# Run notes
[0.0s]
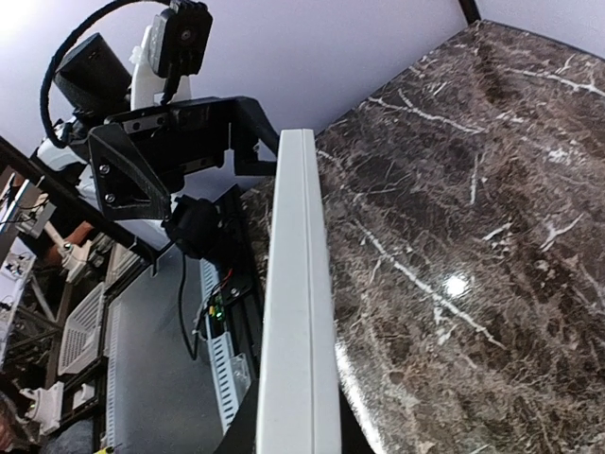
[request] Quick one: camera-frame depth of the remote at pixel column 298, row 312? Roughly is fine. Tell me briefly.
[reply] Estimated at 7 centimetres.
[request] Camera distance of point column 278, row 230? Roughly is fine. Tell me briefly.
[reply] Around 9 centimetres.
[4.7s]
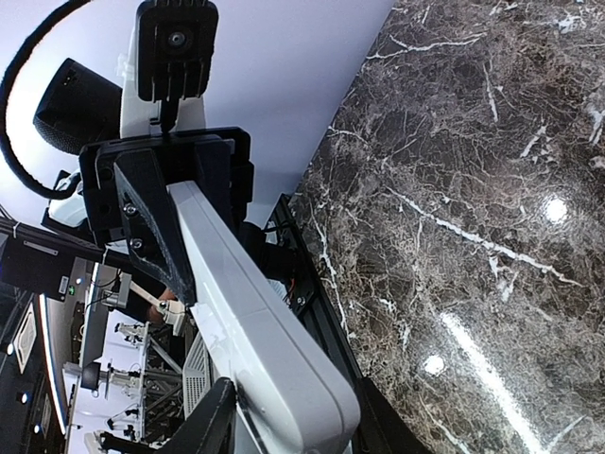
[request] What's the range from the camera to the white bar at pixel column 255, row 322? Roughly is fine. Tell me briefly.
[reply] Looks like 8 centimetres.
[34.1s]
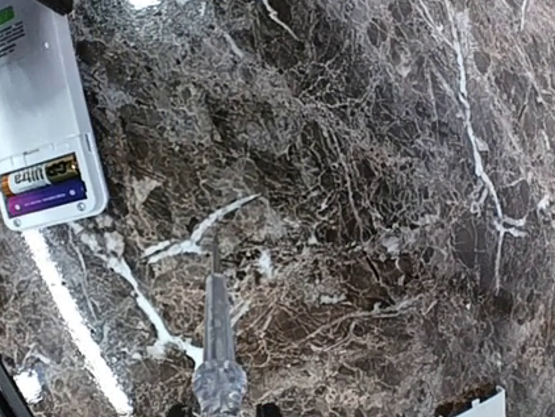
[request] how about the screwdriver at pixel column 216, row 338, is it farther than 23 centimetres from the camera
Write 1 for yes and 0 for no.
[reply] 0
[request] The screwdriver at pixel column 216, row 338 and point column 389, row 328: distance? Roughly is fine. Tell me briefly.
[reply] Close to 19 centimetres.
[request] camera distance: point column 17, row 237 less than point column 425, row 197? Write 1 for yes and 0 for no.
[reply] 1
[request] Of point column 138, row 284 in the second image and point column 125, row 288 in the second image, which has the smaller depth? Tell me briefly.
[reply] It's point column 125, row 288 in the second image.
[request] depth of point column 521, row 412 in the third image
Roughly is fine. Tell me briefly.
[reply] Estimated at 31 centimetres.
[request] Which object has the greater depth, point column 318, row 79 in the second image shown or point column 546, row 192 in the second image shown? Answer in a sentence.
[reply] Point column 318, row 79 in the second image shown is further.
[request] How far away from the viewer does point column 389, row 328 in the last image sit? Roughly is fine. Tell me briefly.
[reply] I'd estimate 28 centimetres.
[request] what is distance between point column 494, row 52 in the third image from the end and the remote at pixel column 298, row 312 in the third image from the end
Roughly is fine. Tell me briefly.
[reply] Estimated: 66 centimetres.
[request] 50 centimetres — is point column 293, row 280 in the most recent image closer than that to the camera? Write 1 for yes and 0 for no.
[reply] 1
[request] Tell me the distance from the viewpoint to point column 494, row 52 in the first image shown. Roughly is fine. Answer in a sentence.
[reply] The camera is 48 centimetres from point column 494, row 52 in the first image shown.
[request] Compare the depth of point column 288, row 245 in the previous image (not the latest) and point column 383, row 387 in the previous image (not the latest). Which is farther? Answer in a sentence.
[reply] Point column 288, row 245 in the previous image (not the latest) is the farther one.
